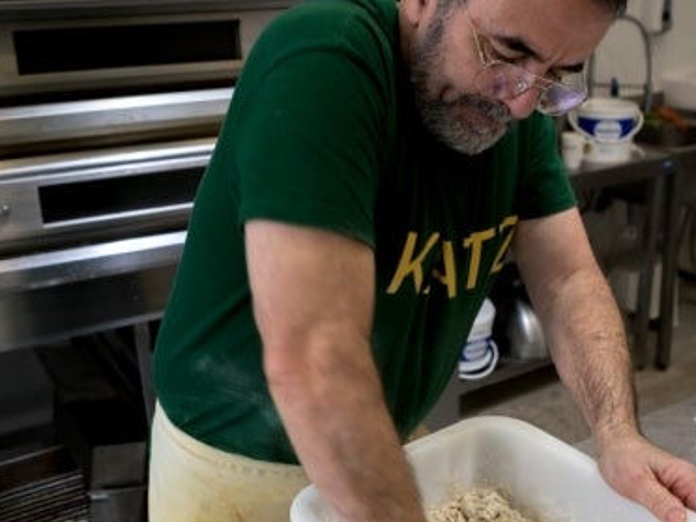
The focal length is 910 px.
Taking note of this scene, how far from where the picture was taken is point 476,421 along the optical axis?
0.95 m

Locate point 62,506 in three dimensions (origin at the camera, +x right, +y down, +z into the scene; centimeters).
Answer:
(-60, 52, 195)

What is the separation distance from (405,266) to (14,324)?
38.1 inches

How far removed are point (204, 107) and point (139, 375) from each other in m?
0.67

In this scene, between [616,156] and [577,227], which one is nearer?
[577,227]

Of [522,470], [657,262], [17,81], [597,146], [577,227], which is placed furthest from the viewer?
[657,262]

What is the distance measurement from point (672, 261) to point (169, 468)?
2.43 metres

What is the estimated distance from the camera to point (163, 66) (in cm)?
180

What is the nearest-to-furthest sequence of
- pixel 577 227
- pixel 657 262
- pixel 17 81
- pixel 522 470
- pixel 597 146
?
pixel 522 470 → pixel 577 227 → pixel 17 81 → pixel 597 146 → pixel 657 262

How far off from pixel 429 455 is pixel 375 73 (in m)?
0.38

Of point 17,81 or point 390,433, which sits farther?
point 17,81

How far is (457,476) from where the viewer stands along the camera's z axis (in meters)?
0.95

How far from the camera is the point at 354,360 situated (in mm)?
800

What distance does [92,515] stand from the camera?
2020 mm

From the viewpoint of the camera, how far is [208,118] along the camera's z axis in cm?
184

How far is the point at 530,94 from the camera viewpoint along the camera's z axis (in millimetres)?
940

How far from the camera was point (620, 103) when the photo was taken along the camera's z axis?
298 cm

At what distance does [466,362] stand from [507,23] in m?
2.01

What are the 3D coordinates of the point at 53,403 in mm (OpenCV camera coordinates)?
(-730, 355, 2302)

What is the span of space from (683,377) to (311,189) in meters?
2.80

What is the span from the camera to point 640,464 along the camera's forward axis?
0.87 m

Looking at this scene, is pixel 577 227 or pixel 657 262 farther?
pixel 657 262

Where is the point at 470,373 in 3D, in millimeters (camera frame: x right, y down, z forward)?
(385, 353, 2830)
